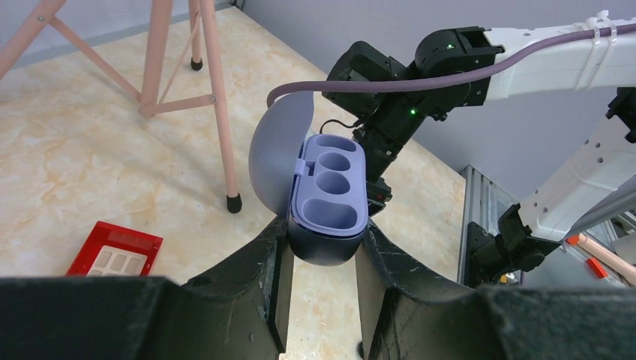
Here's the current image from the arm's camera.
Please tell me the depth of the point at (370, 63) as seen from the camera.
Options: 11.5 centimeters | 33.2 centimeters | 19.6 centimeters
Answer:
33.2 centimeters
between the point at (621, 113) and the point at (550, 144) which is further from camera
Options: the point at (550, 144) | the point at (621, 113)
Answer:
the point at (550, 144)
Pick the farther one: the point at (161, 220) or the point at (597, 100).
Options: the point at (597, 100) | the point at (161, 220)
Answer:
the point at (597, 100)
Which object has the greater depth, the point at (307, 194) or the point at (100, 202)?
Options: the point at (100, 202) | the point at (307, 194)
Answer:
the point at (100, 202)
I need the actual distance from the point at (550, 144) to the point at (307, 194), not the on-screen one.
Options: 50.9 centimeters | 31.0 centimeters | 137.2 centimeters | 83.5 centimeters
Answer:
83.5 centimeters
